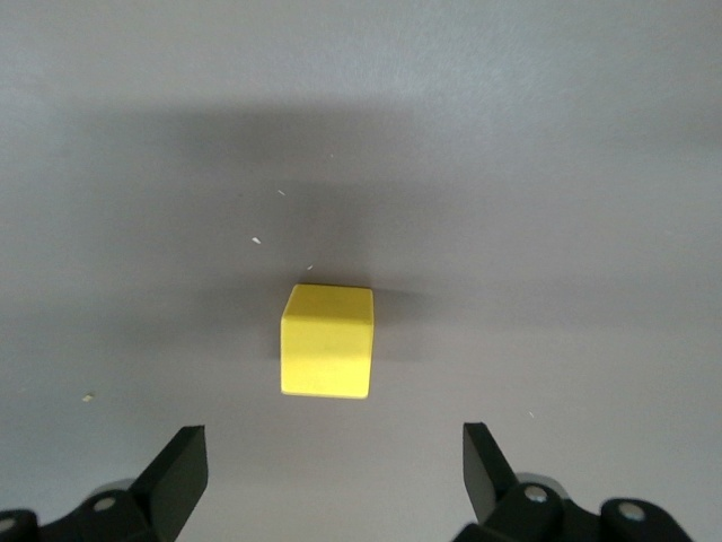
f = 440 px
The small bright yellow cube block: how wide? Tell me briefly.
Looks like 0.048 m.
